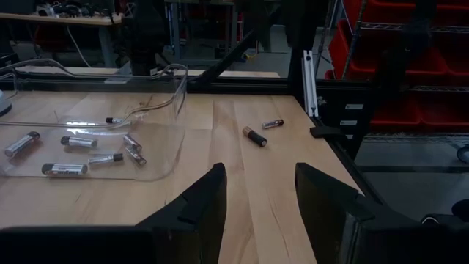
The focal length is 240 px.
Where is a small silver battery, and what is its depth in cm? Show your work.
Location: (53, 169)
Endpoints: (42, 169), (87, 169)
Apparent size = 87 - 42 = 45 px
True size ≈ 5.5 cm
Depth = focal length · true size / apparent size = 240 · 5.5 / 45 = 29.3 cm
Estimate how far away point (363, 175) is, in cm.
33.2
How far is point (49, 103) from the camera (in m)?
0.479
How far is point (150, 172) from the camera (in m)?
0.318
